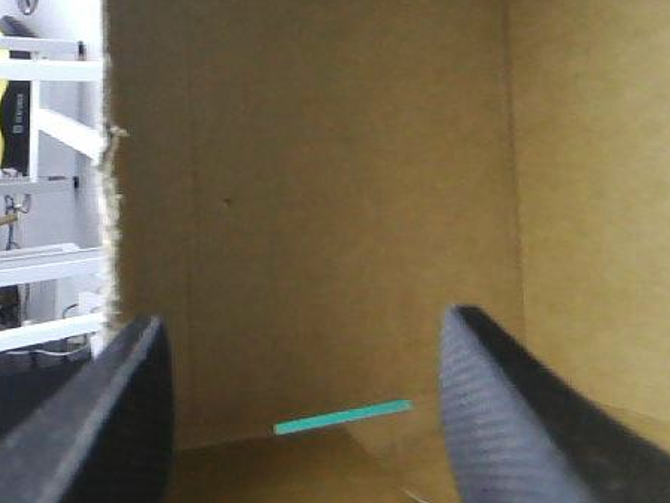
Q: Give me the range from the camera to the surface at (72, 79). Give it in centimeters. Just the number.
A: 207.2
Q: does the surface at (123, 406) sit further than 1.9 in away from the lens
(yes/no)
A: Yes
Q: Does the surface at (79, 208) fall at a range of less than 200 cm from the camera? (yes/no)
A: No
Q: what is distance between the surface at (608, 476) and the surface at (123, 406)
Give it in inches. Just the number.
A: 2.2
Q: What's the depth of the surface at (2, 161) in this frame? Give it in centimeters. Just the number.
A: 324.4
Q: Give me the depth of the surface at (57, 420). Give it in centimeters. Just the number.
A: 8.7
